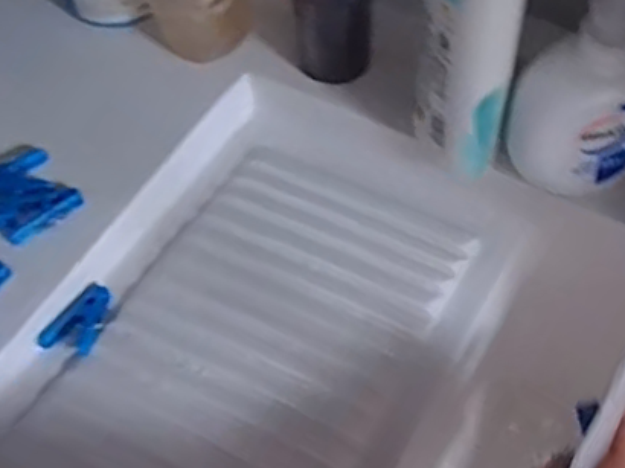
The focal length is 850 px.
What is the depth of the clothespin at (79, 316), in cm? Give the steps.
Endpoints: (43, 349), (105, 287)
Physical size ≈ 5.9 cm
Size in the image = √((105 - 43)² + (349 - 287)²) = 88 px
Depth = focal length · physical size / size in the image = 850 · 5.9 / 88 = 57.0 cm
